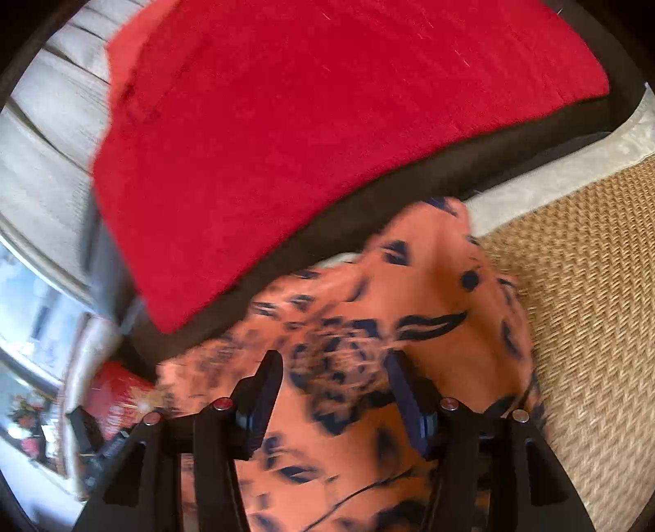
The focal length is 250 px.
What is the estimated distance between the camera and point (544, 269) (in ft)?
0.398

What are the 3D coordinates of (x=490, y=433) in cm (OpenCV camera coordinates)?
(5.0, 4.6, 5.7)

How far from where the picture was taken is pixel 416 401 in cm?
7.8

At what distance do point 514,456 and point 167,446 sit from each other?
0.107 meters

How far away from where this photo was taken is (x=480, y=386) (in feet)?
0.297

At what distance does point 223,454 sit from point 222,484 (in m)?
0.012

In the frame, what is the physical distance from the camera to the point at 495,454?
55 millimetres

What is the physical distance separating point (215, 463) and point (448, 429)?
70 millimetres

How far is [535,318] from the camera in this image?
11.8 centimetres

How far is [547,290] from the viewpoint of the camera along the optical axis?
116 millimetres

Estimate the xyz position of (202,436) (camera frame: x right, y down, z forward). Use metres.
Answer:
(-0.039, 0.046, 0.060)

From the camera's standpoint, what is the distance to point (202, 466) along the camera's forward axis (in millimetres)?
48

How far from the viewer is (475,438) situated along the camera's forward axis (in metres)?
0.055

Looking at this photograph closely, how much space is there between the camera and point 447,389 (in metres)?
0.099

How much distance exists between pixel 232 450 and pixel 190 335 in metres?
0.365

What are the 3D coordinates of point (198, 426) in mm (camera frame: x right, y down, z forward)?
(-42, 45, 64)
